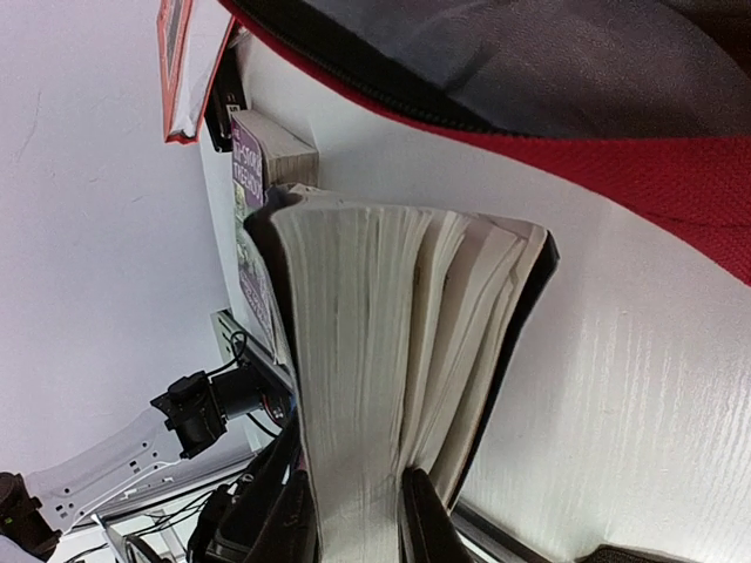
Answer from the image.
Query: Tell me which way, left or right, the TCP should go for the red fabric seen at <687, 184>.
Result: right
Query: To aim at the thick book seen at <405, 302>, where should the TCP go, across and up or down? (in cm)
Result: 0.5 to the right and 5.1 up
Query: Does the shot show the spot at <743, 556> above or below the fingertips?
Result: below
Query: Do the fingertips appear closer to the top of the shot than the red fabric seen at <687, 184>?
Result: no
